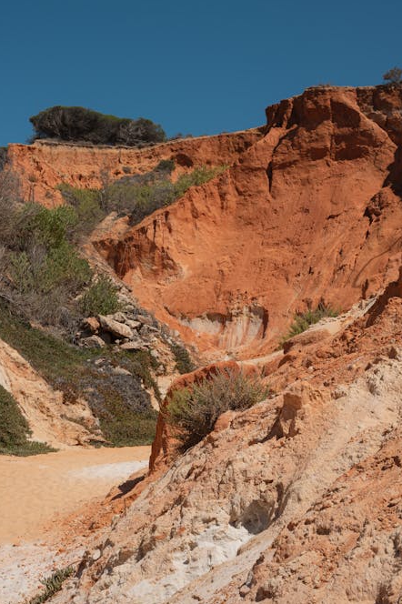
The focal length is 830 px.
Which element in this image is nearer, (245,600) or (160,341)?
(245,600)

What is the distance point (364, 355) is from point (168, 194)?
102ft

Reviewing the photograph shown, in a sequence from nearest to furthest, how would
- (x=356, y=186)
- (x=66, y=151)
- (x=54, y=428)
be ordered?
1. (x=54, y=428)
2. (x=356, y=186)
3. (x=66, y=151)

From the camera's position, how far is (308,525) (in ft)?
13.7

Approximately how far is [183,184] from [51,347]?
18.8 m

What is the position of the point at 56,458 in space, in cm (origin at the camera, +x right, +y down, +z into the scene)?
(-257, 278, 1482)

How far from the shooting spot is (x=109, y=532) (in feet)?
22.6

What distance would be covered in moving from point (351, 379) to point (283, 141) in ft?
83.8

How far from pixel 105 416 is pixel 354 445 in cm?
1418

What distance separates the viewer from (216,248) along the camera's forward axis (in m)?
30.4

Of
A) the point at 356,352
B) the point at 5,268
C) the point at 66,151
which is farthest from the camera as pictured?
the point at 66,151

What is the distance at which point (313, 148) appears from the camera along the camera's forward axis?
97.0ft

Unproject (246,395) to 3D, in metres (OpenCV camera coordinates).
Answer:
(0.48, 1.00, 8.90)

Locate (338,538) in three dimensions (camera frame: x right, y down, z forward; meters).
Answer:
(0.66, 1.12, 3.94)

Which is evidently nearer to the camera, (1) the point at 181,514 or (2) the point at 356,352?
(1) the point at 181,514

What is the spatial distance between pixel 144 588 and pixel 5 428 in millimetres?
11308

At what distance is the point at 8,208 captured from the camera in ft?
81.9

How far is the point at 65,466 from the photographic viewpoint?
45.7 ft

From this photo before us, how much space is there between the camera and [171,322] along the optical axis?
28017 millimetres

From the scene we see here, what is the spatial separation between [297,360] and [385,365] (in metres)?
3.52

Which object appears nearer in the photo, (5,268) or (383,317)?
(383,317)

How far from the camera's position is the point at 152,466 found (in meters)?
9.78

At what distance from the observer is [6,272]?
22.7m
